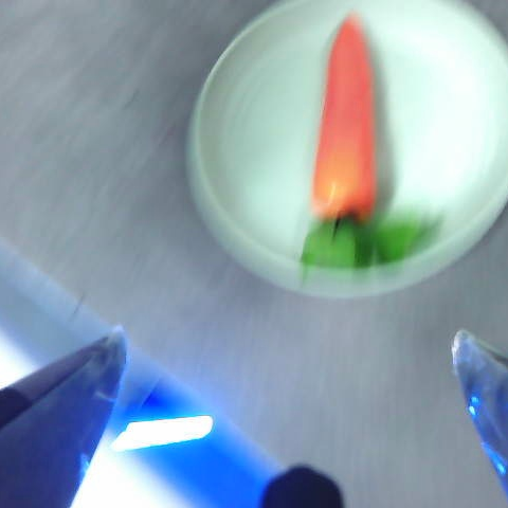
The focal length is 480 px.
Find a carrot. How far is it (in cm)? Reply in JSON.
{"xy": [343, 191], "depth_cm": 26.4}
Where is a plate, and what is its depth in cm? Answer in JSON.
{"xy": [449, 82], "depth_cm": 29.9}
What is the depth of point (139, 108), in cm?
35.2
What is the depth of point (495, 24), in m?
0.306
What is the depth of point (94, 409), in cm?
8.9
